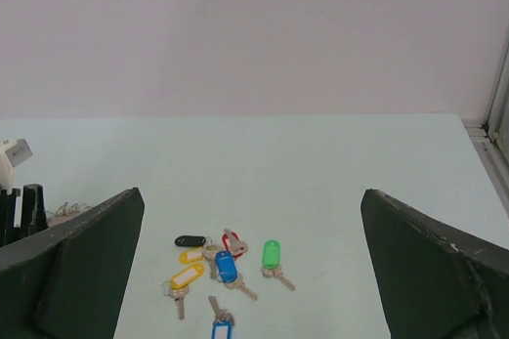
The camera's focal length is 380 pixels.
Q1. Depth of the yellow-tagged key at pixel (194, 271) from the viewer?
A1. 19.7in

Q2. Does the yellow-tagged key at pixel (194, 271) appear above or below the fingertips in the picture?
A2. Below

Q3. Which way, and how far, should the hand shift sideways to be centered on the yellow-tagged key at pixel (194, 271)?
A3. Left 3.0in

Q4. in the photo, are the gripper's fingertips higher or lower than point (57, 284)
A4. Higher

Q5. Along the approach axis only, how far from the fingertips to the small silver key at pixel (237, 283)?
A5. 3.7in

